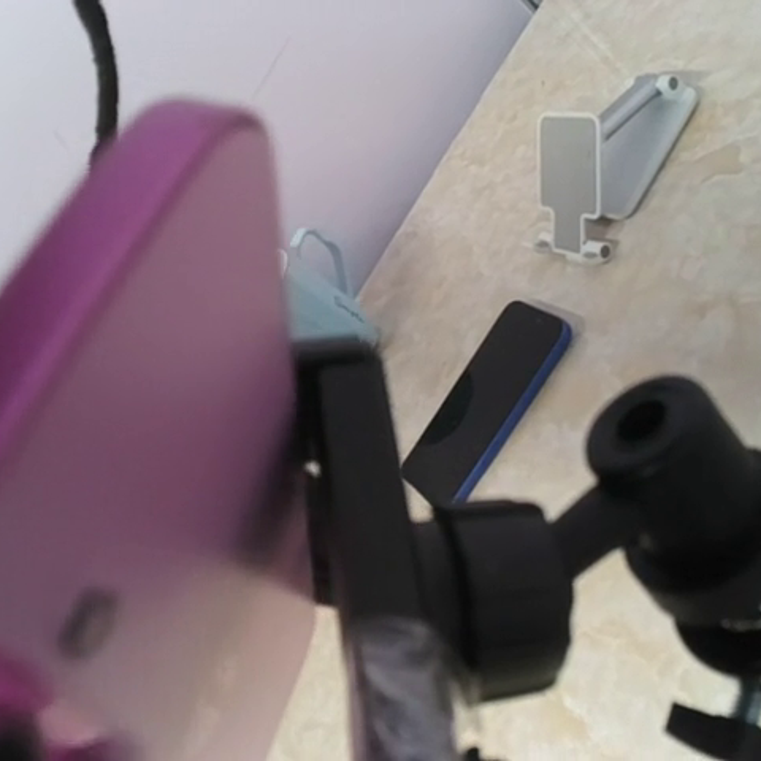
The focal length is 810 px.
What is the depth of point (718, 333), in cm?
41.3
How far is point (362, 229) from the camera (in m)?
0.80
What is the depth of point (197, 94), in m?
0.70
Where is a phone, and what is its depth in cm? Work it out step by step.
Location: (525, 344)
Opposite edges: (424, 497), (546, 311)
Span in the image = √((546 − 424)² + (497 − 311)²) = 222 px
True span ≈ 14.6 cm
Depth = focal length × true span / span in the image = 810 × 14.6 / 222 = 53.3 cm
